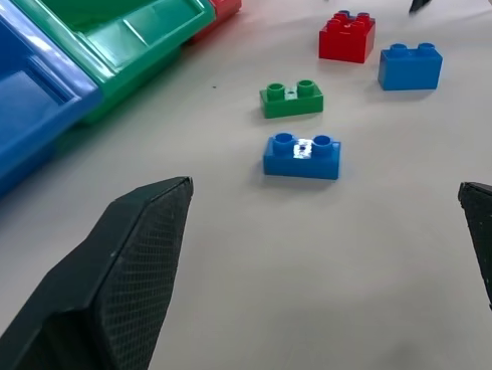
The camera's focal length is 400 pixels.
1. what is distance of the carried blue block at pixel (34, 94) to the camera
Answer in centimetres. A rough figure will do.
15 centimetres
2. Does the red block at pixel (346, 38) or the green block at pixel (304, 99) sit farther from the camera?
the red block
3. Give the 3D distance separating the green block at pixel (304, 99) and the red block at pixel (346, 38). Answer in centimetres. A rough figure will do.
8 centimetres
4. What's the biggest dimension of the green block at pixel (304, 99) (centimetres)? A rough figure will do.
3 centimetres
